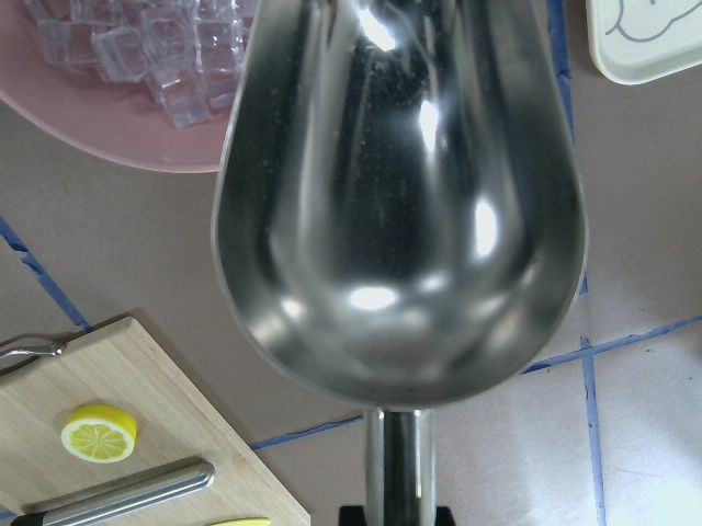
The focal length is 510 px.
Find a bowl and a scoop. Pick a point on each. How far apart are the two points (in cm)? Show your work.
Bowl: at (115, 123), depth ≈ 24.8 cm
Scoop: at (398, 224), depth ≈ 13.5 cm
Gap in the image plane ≈ 14.1 cm
Depth gap = 24.8 - 13.5 = 11.3 cm
Distance = sqrt(gap in the image plane^2 + depth gap^2) = sqrt(14.1^2 + 11.3^2) = 18.1 cm
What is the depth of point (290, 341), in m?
0.128
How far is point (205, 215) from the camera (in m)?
0.364
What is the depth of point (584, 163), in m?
0.367
